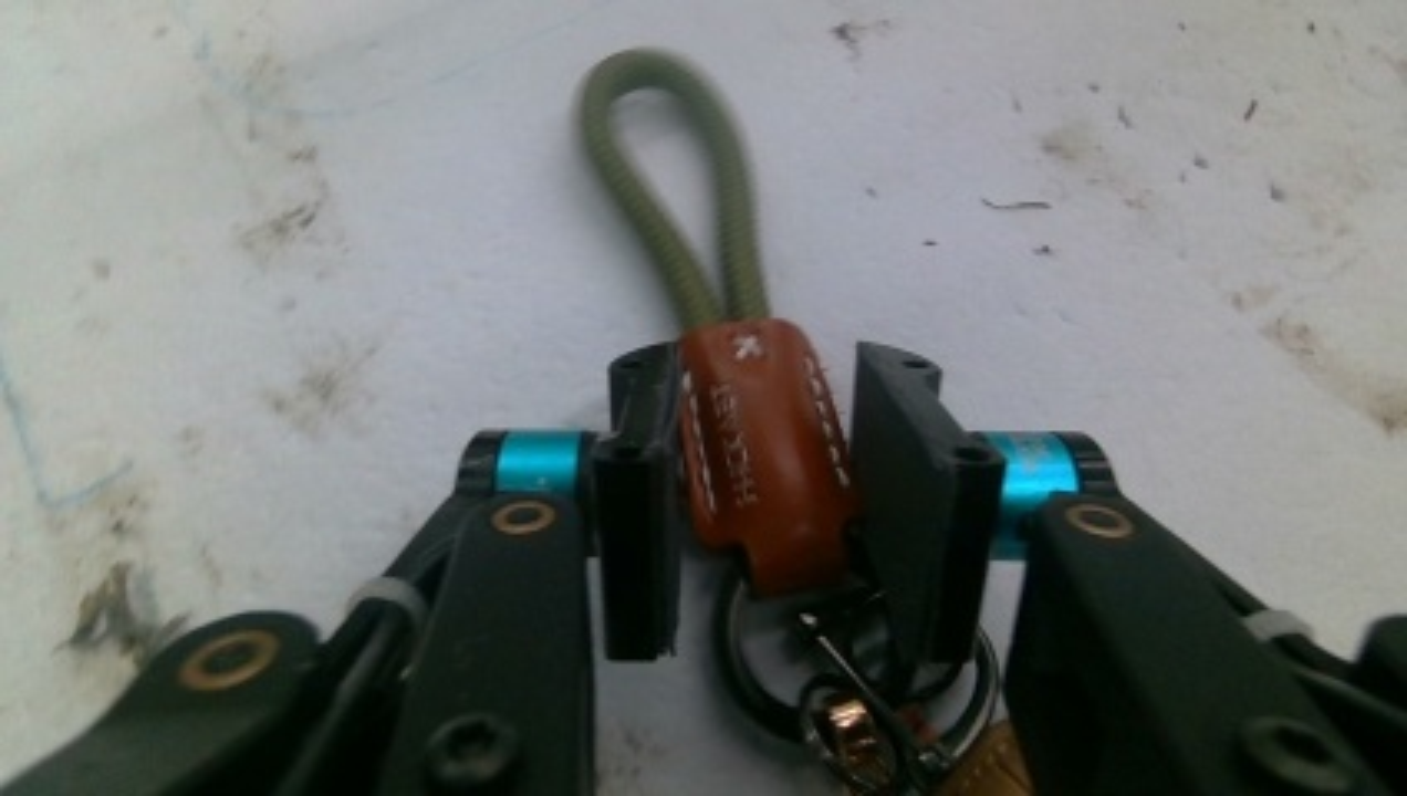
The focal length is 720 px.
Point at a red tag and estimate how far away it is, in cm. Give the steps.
Position in the image: (774, 499)
Opposite edges: (744, 324), (789, 592)
Apparent size = √((789 − 744)² + (592 − 324)²) = 272 px
Real size ≈ 3.7 cm
Distance = focal length × real size / apparent size = 720 × 3.7 / 272 = 9.8 cm
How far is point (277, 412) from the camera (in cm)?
11.6
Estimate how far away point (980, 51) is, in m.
0.150
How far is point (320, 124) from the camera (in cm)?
14.5
